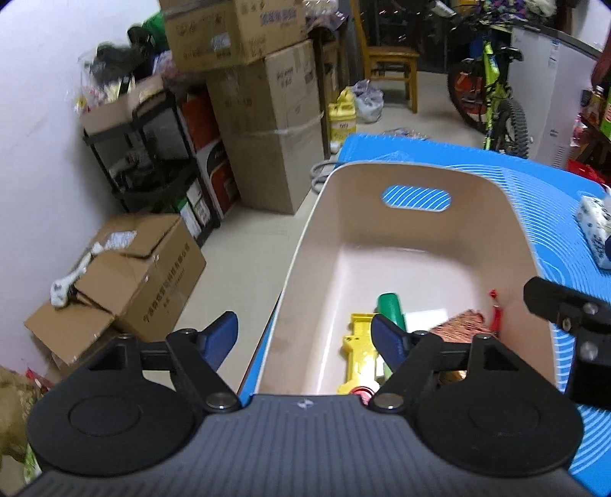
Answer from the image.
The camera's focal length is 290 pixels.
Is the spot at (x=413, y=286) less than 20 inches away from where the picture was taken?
yes
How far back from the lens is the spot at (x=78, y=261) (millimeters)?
763 millimeters
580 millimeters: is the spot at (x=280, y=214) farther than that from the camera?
yes
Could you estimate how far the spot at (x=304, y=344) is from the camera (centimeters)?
25.1 centimeters
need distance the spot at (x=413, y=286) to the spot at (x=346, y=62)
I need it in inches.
70.8 inches
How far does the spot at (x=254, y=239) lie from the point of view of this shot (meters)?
1.086 meters
